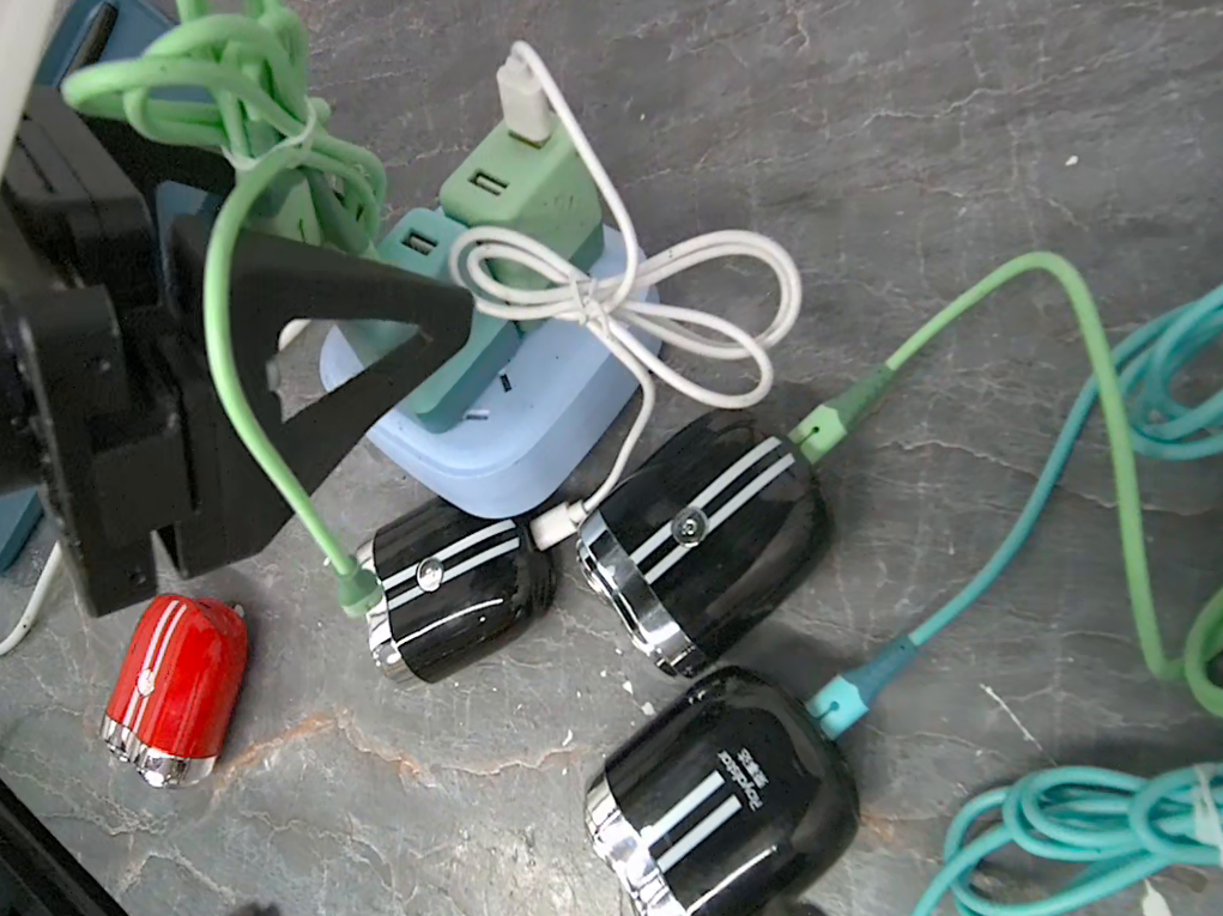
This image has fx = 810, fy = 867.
the black shaver near 704,537 span across ... 65 mm.
nearer item, the black shaver near 704,537 vs the red shaver near 177,681 ... The black shaver.
the blue power strip near 544,412 range from camera ... 242 mm.
the red shaver near 177,681 grip opening ... 48 mm.
